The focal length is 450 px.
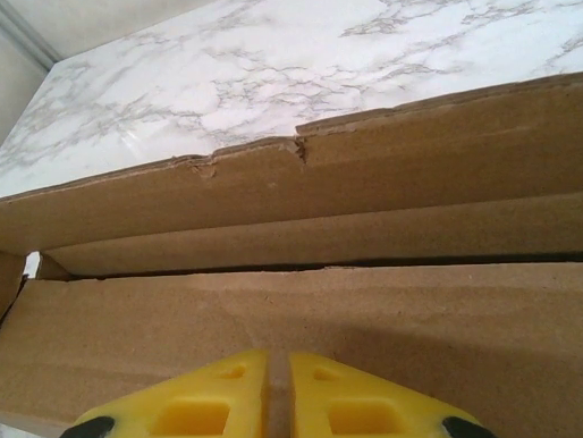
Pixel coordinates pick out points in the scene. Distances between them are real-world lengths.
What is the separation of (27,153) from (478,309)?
66.5 cm

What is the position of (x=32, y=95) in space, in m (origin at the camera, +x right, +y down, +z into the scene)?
(-0.468, -0.222, 0.779)

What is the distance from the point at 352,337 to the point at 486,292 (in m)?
0.033

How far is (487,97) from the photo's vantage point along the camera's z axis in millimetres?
74

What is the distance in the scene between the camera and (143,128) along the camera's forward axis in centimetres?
51.0

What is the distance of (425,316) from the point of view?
0.106m

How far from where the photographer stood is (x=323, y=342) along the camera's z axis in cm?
11.1

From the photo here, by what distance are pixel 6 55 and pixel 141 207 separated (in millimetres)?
816

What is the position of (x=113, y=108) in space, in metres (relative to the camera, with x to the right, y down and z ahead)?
(-0.233, -0.145, 0.572)

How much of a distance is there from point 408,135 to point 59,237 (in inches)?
4.69

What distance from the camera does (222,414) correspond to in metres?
0.070

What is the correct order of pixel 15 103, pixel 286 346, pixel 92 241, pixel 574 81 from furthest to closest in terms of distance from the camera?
pixel 15 103 → pixel 92 241 → pixel 286 346 → pixel 574 81

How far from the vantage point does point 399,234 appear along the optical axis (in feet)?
0.379

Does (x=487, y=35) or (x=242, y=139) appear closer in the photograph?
(x=487, y=35)

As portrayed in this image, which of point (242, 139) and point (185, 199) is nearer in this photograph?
point (185, 199)

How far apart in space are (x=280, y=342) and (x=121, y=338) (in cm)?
5.4

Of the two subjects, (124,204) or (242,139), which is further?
(242,139)

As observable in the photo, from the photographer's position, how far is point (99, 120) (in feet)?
1.867

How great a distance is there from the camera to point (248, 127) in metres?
0.425

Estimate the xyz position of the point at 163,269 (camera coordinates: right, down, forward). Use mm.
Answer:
(-44, 17, 152)

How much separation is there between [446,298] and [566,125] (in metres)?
0.046

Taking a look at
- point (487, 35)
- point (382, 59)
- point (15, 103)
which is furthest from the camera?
point (15, 103)

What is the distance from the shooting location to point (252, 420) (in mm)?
66
